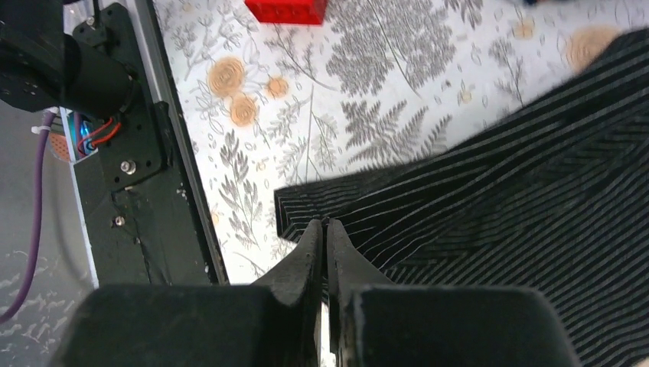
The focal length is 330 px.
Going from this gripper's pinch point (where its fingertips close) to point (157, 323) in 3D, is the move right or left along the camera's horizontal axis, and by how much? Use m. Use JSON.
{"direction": "left", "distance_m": 0.016}

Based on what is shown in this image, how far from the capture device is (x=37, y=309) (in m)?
0.34

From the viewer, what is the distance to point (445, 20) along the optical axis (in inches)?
10.60

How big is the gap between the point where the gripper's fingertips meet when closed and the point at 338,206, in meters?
0.12

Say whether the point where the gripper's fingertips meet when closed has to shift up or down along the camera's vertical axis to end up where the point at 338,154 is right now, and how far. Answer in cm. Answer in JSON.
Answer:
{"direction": "up", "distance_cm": 4.6}

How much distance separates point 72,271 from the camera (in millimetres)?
337

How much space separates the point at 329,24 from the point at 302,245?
0.25m

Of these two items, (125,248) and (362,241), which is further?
(125,248)

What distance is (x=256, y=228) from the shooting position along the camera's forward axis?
0.960 ft

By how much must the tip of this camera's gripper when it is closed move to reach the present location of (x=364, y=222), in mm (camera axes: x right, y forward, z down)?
(30, 115, 9)

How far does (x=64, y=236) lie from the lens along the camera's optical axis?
34.5cm

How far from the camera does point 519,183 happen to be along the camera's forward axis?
23.8 centimetres

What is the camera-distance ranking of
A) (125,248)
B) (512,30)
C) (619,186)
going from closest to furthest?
(619,186) → (512,30) → (125,248)

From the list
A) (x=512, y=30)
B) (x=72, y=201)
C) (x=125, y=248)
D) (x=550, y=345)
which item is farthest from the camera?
(x=72, y=201)

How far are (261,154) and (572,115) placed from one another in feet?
0.80

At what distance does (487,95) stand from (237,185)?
222mm

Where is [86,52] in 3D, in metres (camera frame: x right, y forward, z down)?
(-0.210, 0.286, -0.118)

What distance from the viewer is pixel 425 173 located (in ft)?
0.84

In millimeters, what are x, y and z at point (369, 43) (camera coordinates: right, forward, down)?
(36, 284, -124)

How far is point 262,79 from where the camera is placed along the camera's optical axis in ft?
1.01

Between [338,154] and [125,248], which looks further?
[125,248]

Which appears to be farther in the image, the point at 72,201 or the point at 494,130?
the point at 72,201

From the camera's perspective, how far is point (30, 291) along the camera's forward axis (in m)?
0.35

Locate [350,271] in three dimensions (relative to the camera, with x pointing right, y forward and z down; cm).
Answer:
(0.6, 8.8, 2.2)

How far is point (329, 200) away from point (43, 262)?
32.0 centimetres

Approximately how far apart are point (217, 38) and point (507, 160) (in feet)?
0.94

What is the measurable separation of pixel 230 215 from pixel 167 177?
0.08 m
